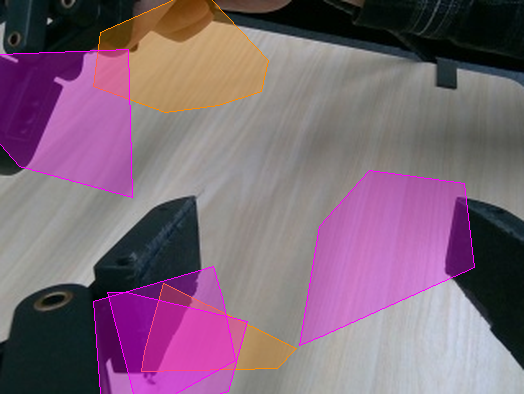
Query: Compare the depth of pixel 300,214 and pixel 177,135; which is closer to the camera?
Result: pixel 300,214
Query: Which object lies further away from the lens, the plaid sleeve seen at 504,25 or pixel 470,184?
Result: pixel 470,184
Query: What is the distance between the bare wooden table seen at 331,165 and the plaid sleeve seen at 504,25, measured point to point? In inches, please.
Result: 6
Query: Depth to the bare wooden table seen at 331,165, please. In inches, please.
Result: 12
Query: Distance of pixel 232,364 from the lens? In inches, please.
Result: 8
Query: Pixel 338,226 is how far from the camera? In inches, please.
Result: 10
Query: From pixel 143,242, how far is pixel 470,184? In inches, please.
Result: 11
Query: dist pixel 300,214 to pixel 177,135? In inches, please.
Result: 5
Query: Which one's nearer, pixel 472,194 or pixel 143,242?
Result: pixel 143,242
